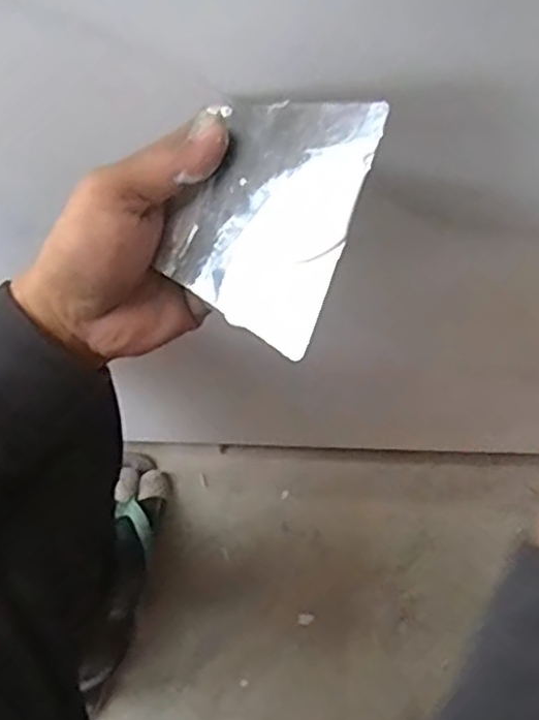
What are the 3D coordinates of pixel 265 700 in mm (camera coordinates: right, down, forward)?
(-4, 359, 764)

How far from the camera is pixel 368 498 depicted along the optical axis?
831 millimetres

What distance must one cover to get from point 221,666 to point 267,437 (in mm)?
249

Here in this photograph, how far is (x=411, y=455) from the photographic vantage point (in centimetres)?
83.7

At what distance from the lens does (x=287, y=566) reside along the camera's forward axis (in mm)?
815

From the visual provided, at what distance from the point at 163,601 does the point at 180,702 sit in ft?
0.335

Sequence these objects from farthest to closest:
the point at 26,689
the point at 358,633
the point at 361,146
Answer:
the point at 358,633 > the point at 26,689 > the point at 361,146

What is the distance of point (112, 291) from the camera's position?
0.327m

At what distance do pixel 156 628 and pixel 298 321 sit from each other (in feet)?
1.990

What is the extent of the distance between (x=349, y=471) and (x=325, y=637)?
0.182 m

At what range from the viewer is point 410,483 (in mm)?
830

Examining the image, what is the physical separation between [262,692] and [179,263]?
593 millimetres

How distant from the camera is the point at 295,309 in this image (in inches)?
11.48

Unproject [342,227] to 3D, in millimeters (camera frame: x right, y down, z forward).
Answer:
(30, -55, 287)

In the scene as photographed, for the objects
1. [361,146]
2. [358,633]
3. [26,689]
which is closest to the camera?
[361,146]

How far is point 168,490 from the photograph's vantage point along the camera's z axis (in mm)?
838

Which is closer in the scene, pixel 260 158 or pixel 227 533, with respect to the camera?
pixel 260 158

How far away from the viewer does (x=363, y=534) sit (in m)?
0.821

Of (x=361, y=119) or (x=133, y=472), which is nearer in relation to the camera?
(x=361, y=119)

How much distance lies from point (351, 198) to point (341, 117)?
0.128 ft

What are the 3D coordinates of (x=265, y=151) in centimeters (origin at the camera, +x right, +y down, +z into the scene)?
(-0.2, -9.5, 31.0)

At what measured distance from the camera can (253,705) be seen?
762mm

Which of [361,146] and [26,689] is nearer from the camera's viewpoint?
[361,146]
